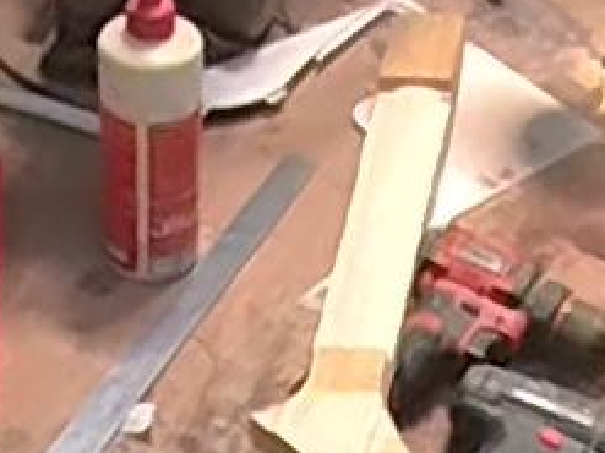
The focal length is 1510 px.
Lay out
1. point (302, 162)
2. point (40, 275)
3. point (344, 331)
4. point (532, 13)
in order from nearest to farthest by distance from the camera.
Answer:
point (344, 331) < point (40, 275) < point (302, 162) < point (532, 13)

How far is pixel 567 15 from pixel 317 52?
0.231 meters

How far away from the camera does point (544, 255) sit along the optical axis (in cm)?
108.7

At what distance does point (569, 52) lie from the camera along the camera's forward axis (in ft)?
4.191

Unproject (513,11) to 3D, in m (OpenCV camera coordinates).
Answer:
(0.185, -0.189, 1.321)

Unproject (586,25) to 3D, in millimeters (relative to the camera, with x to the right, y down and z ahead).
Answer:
(247, -174, 1302)

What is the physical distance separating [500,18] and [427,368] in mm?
475

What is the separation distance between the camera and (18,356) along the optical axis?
3.181 feet

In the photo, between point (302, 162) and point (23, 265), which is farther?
point (302, 162)

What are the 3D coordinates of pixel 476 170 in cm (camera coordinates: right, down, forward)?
(13.3, -4.3, 114.8)

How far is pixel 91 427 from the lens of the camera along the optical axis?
0.937 m

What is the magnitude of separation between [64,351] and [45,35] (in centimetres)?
35.1

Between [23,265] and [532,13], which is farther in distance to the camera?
[532,13]

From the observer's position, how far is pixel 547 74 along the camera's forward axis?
4.103 ft

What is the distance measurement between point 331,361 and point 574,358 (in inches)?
7.52

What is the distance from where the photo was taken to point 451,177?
1.134 meters

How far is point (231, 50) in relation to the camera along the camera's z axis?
1209 millimetres

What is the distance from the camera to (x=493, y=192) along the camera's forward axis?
1.139 metres

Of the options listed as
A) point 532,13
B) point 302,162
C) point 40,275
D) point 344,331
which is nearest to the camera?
point 344,331

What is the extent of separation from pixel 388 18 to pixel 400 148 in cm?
19.9

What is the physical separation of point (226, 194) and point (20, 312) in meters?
0.197

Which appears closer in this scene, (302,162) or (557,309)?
(557,309)

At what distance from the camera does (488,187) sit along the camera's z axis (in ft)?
3.738
